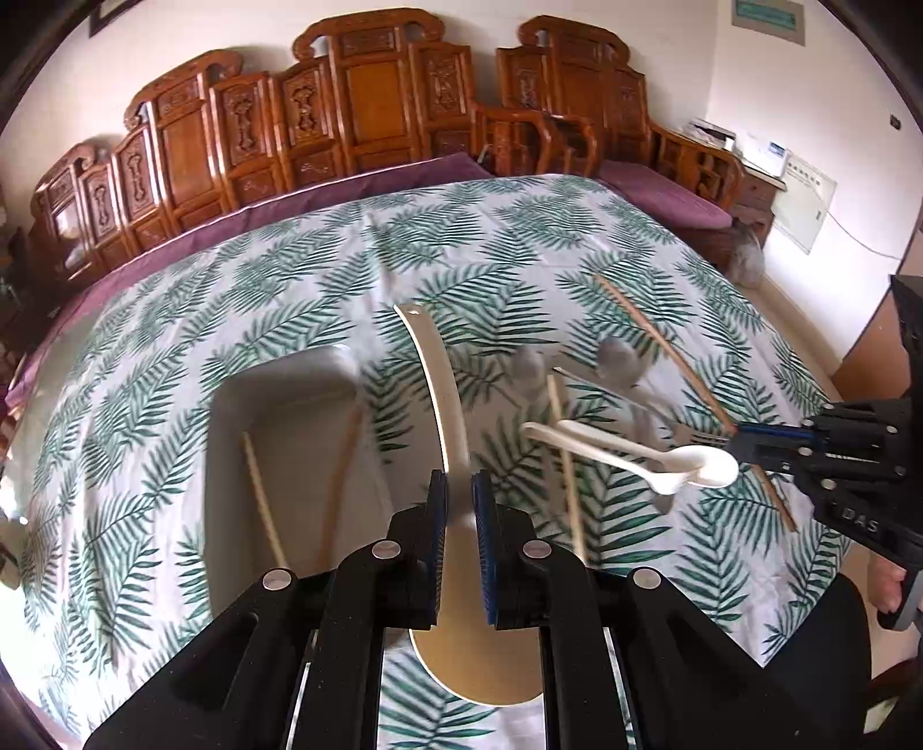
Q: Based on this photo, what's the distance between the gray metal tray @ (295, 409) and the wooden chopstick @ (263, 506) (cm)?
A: approx. 8.6 cm
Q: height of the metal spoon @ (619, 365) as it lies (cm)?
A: approx. 1.9 cm
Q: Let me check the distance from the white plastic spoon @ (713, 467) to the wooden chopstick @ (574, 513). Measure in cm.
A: approx. 12.0 cm
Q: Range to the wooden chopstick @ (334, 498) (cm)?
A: approx. 23.2 cm
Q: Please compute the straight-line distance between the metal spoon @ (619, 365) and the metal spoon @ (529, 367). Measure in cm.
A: approx. 8.1 cm
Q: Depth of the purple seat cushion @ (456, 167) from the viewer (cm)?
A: approx. 96.6 cm
